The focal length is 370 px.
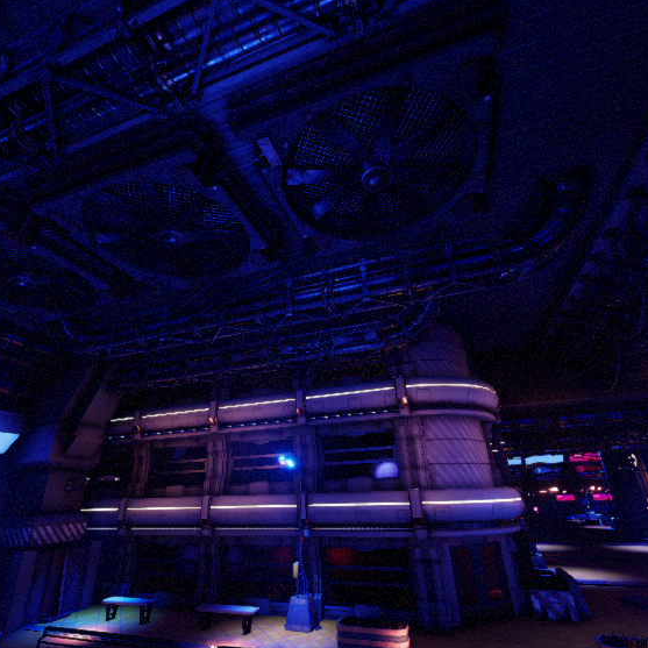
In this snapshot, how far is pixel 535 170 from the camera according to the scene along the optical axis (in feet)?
35.1

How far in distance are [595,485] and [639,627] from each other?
190 feet

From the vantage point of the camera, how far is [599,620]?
14.7 metres

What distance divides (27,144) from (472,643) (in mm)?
17803

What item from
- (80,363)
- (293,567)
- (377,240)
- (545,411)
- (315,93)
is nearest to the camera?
(315,93)

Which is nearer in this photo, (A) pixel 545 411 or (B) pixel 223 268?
(B) pixel 223 268

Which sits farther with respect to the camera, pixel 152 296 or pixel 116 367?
pixel 116 367

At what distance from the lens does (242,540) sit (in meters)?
17.5

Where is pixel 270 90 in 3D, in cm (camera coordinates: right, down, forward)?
(-113, -485, 766)

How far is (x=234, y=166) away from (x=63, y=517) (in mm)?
18924

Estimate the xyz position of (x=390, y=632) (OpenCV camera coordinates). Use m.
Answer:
(1.99, 9.39, 11.46)

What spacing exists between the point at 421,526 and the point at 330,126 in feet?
46.9

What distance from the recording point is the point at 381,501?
15.4 metres

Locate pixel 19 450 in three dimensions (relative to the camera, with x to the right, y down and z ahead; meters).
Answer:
(-15.47, 6.43, 18.10)

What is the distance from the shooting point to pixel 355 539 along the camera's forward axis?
16.1 meters

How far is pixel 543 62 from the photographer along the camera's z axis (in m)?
7.99

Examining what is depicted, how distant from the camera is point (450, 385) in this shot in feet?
55.1

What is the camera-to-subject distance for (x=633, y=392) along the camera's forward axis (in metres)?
21.6

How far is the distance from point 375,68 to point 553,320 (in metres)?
17.1

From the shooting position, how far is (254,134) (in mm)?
7680

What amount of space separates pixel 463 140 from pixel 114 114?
8090mm

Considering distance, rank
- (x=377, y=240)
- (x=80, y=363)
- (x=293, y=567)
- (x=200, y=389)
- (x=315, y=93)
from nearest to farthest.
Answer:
(x=315, y=93) < (x=377, y=240) < (x=293, y=567) < (x=80, y=363) < (x=200, y=389)

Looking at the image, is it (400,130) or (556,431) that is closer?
(400,130)
